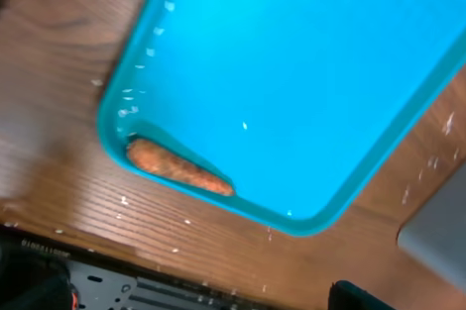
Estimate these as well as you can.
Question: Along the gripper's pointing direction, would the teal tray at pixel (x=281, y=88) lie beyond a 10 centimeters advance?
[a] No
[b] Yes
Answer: b

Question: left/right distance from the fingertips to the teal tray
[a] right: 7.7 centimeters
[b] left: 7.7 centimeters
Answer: a

